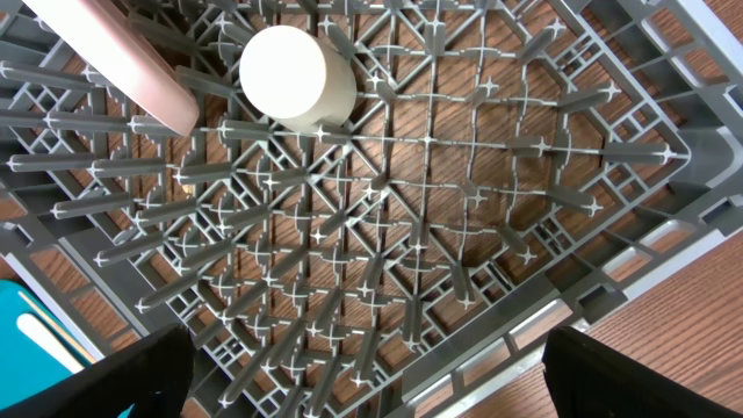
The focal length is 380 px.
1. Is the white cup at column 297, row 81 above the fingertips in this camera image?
yes
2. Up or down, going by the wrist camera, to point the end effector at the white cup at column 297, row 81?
up
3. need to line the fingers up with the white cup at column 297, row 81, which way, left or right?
left
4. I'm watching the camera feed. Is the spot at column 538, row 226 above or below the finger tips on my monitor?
above
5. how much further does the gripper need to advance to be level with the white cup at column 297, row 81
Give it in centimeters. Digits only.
17.8
